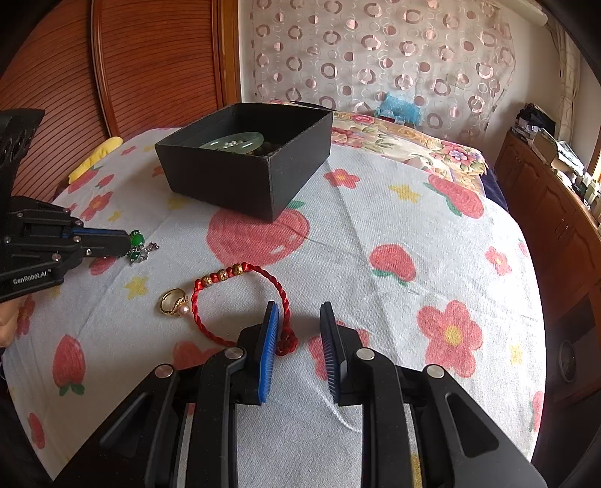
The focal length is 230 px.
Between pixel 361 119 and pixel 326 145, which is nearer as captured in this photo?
pixel 326 145

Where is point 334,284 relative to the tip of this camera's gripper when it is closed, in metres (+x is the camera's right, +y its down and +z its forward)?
(0.021, -0.017, 0.014)

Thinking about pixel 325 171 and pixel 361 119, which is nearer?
pixel 325 171

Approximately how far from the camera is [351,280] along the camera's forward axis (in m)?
0.145

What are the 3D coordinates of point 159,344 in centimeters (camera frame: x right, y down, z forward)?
(-8.4, 5.5, 11.3)

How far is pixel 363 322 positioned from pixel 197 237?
13.4 centimetres

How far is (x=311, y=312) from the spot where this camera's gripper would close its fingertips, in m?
0.006

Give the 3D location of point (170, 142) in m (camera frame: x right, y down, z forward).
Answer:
(-0.124, -0.106, 0.179)

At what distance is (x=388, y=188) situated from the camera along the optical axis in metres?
0.212

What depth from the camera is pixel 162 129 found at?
0.360 metres

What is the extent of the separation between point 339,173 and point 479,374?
216 millimetres

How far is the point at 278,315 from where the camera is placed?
0.423ft

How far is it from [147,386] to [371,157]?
28.8cm

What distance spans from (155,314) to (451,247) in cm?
22.8

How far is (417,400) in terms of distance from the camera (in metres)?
0.061

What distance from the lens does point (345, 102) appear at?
166.5 centimetres

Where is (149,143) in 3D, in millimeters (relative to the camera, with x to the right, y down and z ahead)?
(-268, -196, 315)

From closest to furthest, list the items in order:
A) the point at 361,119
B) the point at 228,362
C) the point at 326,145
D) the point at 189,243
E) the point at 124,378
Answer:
the point at 228,362 < the point at 124,378 < the point at 189,243 < the point at 326,145 < the point at 361,119

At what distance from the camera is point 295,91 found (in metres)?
1.735

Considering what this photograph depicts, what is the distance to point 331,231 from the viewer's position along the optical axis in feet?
0.564

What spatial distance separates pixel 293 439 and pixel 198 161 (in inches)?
7.54

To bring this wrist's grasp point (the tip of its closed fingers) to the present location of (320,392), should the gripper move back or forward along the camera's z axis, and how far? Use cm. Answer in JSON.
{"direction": "back", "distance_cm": 2.8}

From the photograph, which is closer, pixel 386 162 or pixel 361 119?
pixel 386 162

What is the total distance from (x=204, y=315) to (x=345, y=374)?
91 mm

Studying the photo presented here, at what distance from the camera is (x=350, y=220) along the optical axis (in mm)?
180

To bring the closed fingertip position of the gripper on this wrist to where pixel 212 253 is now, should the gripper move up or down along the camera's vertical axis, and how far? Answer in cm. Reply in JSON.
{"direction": "up", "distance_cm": 3.6}

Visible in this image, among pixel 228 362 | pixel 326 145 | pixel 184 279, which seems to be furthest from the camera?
pixel 326 145
